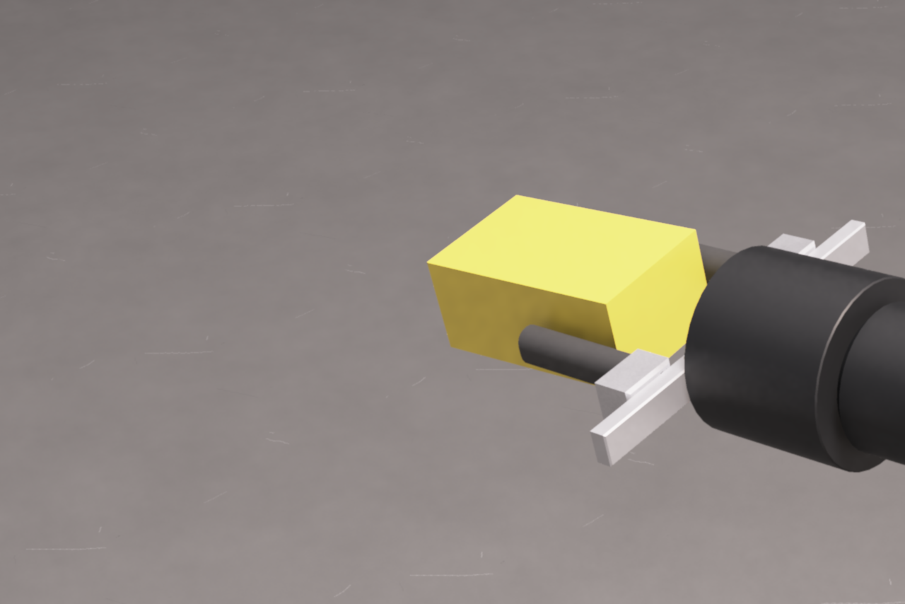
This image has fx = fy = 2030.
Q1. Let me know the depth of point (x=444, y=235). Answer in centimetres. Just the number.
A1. 131.9

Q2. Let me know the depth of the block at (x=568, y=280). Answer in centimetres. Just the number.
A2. 64.2

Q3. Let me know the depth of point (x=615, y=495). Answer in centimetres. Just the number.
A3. 104.8

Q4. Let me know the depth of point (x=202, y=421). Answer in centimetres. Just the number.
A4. 113.0

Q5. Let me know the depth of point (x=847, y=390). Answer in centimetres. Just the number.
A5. 56.6

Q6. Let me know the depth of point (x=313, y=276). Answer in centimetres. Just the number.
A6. 127.6

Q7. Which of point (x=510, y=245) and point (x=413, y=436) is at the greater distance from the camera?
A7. point (x=413, y=436)

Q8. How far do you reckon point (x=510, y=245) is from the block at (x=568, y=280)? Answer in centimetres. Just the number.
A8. 3.6

